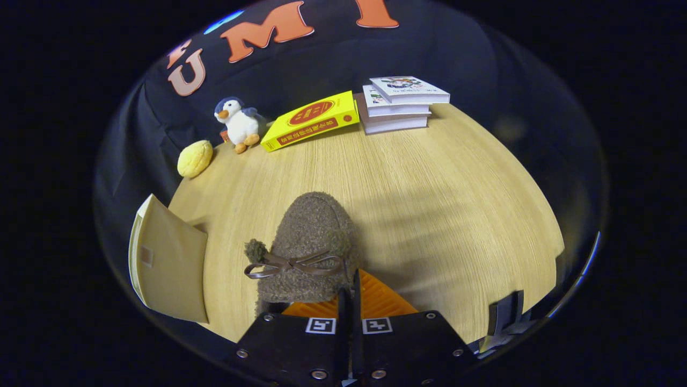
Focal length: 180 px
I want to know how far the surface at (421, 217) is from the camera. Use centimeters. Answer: around 23.4 cm
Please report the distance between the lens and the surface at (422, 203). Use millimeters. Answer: around 247 mm
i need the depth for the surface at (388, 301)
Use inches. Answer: around 3.7 in
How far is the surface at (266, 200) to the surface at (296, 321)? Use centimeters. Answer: around 29.4 cm
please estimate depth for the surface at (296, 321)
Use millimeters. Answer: around 65 mm
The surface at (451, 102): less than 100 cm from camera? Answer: yes
